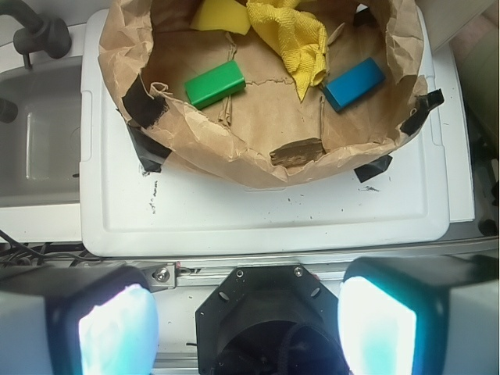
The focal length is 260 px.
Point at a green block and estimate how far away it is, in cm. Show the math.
Pixel: (214, 83)
Edge pixels: (188, 97), (241, 72)
Size in the image = sqrt((241 - 188)^2 + (97 - 72)^2) = 59 px
Actual size ≈ 6.1 cm
Depth = focal length * actual size / size in the image = 260 * 6.1 / 59 = 26.9 cm
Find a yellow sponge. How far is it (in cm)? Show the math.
Pixel: (221, 16)
Edge pixels: (195, 13), (248, 18)
Size in the image = sqrt((248 - 195)^2 + (18 - 13)^2) = 53 px
Actual size ≈ 5.5 cm
Depth = focal length * actual size / size in the image = 260 * 5.5 / 53 = 27.0 cm
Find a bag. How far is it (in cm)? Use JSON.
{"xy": [234, 152], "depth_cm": 16.0}
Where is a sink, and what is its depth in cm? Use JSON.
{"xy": [39, 141], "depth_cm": 32.8}
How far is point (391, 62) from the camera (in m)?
0.20
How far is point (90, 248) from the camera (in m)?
0.28
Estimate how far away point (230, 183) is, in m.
0.28
